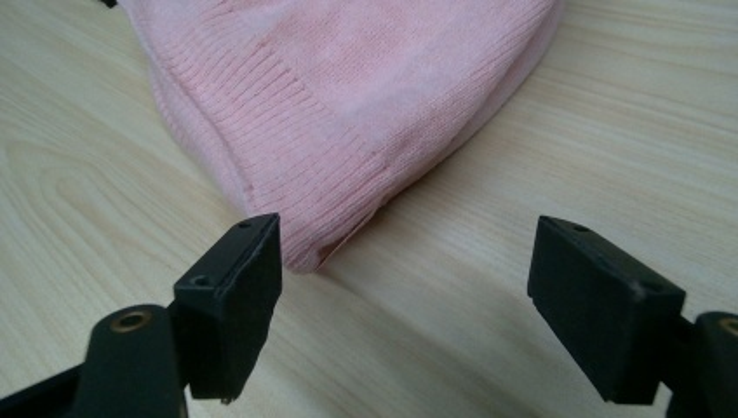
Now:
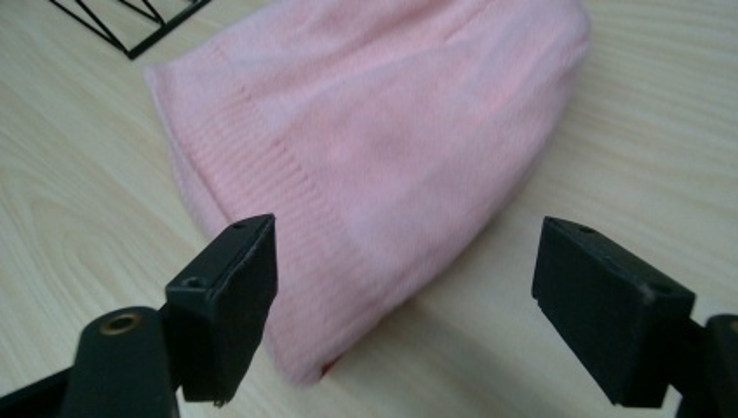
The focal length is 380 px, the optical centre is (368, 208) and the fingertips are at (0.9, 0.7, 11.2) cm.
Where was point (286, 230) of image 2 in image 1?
[275, 130]
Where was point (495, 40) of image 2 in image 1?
out of view
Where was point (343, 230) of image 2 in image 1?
[337, 120]
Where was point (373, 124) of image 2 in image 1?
[364, 18]
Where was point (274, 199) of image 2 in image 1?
[261, 102]
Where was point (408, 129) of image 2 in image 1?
[401, 19]
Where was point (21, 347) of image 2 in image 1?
out of view
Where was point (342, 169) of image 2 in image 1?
[333, 68]
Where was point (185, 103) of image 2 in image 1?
[163, 21]
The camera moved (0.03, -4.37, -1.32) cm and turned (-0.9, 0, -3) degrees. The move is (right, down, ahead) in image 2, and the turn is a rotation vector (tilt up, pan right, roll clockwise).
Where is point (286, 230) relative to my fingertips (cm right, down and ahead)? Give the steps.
In image 1: (275, 130)
Lens distortion: small
Without the rotation = (275, 130) rotated by (0.9, 0, 3) degrees = (279, 119)
Disparity in y = 119 - 230 = -111 px
Pixels from centre = 119 - 208 = -89 px
Depth = (focal length × move down - pixels from centre × move ahead) / disparity = (380 × (-4.37) - (-89) × (-1.32)) / (-111) = (-1660.6 - 117.48) / (-111) = -1778.08 / (-111) = 16.0 cm
Right of the camera = (x - centre x) × depth / focal length = (286 - 368) × 16.0 / 380 = -3.5 cm
Down from the camera = (y - centre y) × depth / focal length = (230 - 208) × 16.0 / 380 = 0.9 cm
From the fingertips = (right, down, depth) - fingertips = (-3.5, 0.9, 16.0) - (0.9, 0.7, 11.2) = (-4.4, 0.2, 4.8) cm
Between the fingers? no
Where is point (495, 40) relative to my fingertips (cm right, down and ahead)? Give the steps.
In image 1: out of view, so can't triangulate
Depth by eye ≈ 17.1 cm
Right of the camera = (x - centre x) × depth / focal length = (495 - 368) × 17.1 / 380 = 5.7 cm
Down from the camera = (y - centre y) × depth / focal length = (40 - 208) × 17.1 / 380 = -7.6 cm
From the fingertips = (right, down, depth) - fingertips = (5.7, -7.6, 17.1) - (0.9, 0.7, 11.2) = (4.8, -8.3, 5.9) cm
Between the fingers? no
